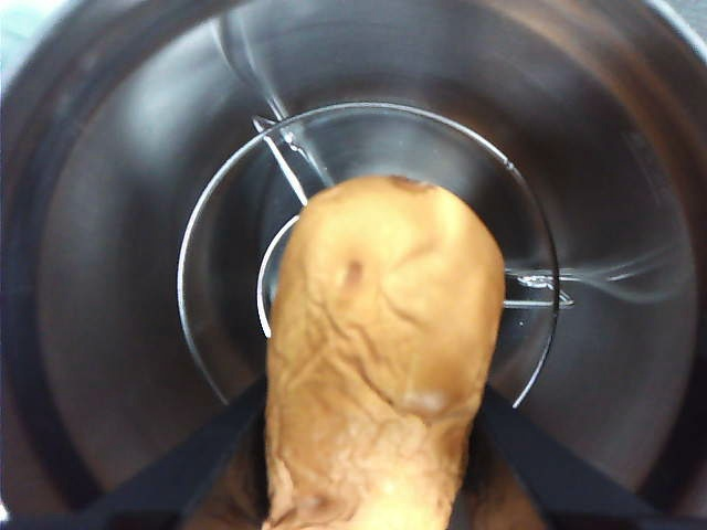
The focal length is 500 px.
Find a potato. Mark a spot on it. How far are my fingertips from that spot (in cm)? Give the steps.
Where the fingertips would meet: at (366, 382), depth ~ 12.3 cm
Potato: at (389, 303), depth ~ 6.8 cm
Ahead = object depth - fingertip depth = 6.8 - 12.3 = -5.5 cm
Right of the fingertips ~ 0.3 cm
Down from the fingertips ~ -2.4 cm
Total distance = sqrt(ahead**2 + right**2 + down**2) = sqrt((-5.5)**2 + 0.3**2 + (-2.4)**2) = 6.0 cm
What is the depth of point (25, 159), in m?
0.090
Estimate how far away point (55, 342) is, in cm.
10.1
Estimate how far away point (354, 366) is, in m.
0.069
